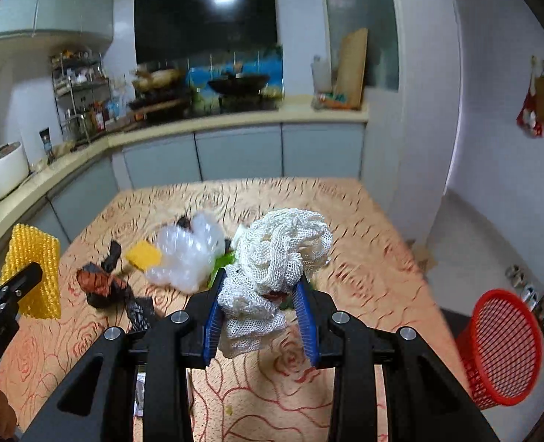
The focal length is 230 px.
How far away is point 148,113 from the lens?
0.97 metres

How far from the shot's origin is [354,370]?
0.167 ft

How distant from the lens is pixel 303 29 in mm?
1021

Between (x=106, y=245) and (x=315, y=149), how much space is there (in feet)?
2.79

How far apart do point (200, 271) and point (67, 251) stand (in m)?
0.35

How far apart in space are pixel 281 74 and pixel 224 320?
1.45 metres

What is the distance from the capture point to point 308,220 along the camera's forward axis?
12.0 cm

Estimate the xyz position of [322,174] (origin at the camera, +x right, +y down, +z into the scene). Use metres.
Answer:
(0.231, -0.212, 1.007)

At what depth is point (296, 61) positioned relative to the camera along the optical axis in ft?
3.77

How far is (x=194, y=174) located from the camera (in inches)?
37.24

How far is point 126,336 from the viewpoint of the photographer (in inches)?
2.39

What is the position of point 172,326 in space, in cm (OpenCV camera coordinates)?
(-3.4, 3.6, 6.6)

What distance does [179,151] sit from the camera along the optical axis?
0.88m

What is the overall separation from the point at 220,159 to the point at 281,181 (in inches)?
19.25

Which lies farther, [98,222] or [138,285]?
[98,222]

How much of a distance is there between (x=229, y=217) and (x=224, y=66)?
3.931 ft

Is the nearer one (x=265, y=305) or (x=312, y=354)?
(x=312, y=354)

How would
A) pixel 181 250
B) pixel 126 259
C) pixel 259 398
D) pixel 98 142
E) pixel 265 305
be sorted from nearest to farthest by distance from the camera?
pixel 265 305, pixel 259 398, pixel 181 250, pixel 126 259, pixel 98 142

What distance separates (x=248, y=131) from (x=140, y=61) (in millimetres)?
897

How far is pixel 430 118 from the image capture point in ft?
2.01

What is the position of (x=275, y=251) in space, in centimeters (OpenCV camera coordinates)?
(0.2, 1.4, 10.4)

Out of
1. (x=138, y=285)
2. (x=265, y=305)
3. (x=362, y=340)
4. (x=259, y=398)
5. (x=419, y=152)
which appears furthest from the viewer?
(x=419, y=152)

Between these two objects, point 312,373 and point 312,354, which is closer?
point 312,354
